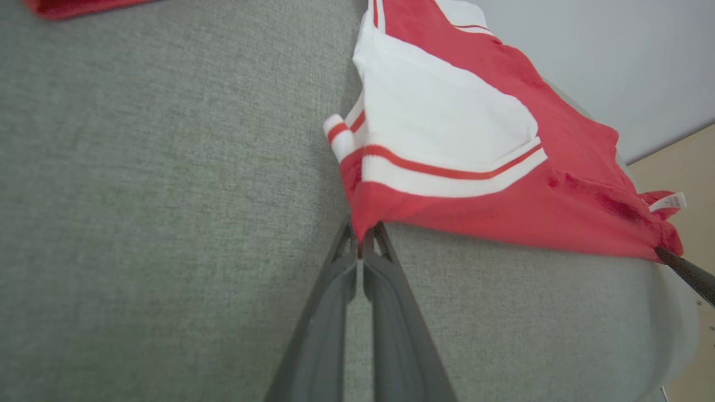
Camera-wise, the surface at 322,249 or the surface at 484,201, which is closer?
Answer:
The surface at 322,249.
Camera-wise, the garment at 475,128 or the surface at 639,310, which is closer?
Answer:
The garment at 475,128.
Camera-wise, the surface at 158,99 or the surface at 514,268, which is closer?
Answer:
The surface at 158,99.
Camera-wise, the surface at 308,127 or the surface at 183,349, which is closer?
Answer:
The surface at 183,349.
Distance from the surface at 639,310 to the garment at 475,128?
Answer:
24.7 centimeters.
